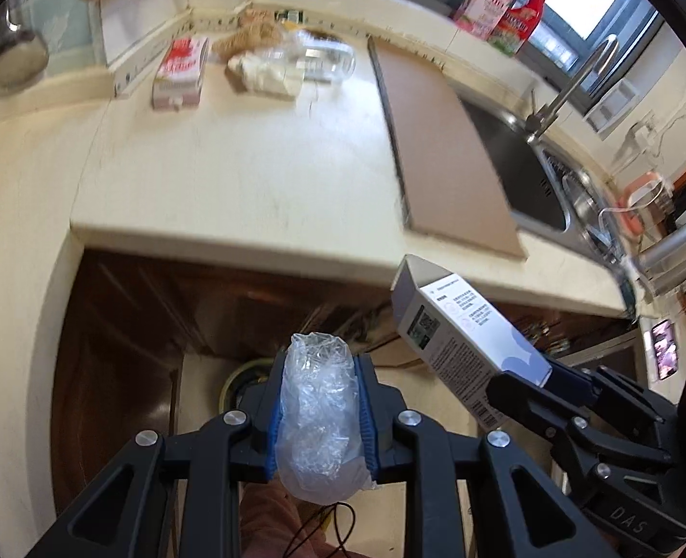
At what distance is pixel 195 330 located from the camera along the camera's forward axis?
503 millimetres

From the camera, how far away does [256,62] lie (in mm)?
270

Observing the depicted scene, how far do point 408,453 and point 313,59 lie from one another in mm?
445

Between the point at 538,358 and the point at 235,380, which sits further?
the point at 235,380

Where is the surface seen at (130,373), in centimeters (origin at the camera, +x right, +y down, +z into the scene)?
(-34.0, 15.3, 37.4)

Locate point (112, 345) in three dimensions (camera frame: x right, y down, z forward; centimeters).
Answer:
(-29.9, 8.6, 29.6)

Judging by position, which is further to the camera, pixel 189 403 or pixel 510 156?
pixel 189 403

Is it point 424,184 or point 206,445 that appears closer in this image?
point 206,445

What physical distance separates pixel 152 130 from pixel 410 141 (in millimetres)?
282

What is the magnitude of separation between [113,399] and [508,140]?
0.89m

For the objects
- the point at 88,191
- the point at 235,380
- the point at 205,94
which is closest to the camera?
the point at 88,191

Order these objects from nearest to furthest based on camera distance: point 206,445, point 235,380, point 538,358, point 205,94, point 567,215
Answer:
point 206,445, point 538,358, point 205,94, point 567,215, point 235,380

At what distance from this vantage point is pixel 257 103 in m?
0.28

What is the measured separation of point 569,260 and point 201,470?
1.669ft

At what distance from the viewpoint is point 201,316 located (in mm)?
403

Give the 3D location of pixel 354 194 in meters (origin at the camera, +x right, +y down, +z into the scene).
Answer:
(0.011, -0.075, 0.259)

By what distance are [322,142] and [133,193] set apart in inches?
7.22

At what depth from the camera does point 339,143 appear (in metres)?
0.28

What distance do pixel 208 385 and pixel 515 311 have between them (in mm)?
838

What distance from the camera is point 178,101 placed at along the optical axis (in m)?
0.24

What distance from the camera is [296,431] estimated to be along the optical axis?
8.6 centimetres

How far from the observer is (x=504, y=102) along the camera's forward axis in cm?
60.9

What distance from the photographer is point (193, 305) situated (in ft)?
1.17
